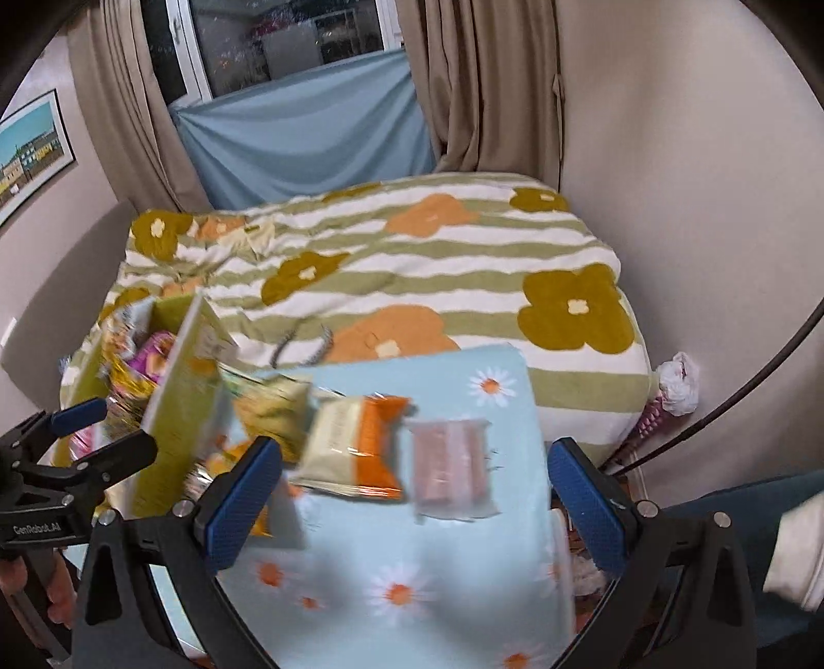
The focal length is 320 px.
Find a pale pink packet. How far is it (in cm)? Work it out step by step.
Position in the image: (450, 465)
Edge pixels: (412, 471), (487, 465)
Size in the image = sqrt((487 - 412)^2 + (471 - 465)^2) = 75 px
Physical size ≈ 6.8 cm
Distance from the camera = focal length * physical size / size in the image = 320 * 6.8 / 75 = 29.0 cm
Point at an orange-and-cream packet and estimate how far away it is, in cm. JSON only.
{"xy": [356, 445], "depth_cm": 26.8}
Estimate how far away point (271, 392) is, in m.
0.271
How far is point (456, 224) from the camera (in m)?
0.870
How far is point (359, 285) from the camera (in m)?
0.752
